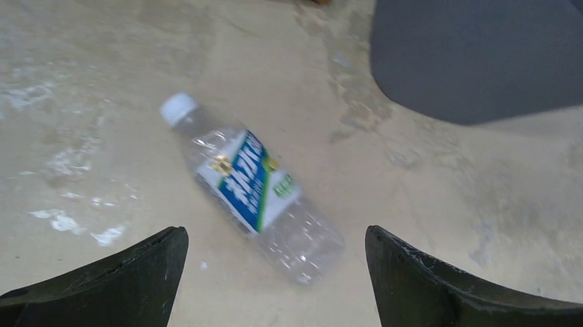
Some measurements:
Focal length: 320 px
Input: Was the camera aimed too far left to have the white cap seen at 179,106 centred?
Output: No.
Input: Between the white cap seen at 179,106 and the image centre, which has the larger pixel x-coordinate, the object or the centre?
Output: The centre.
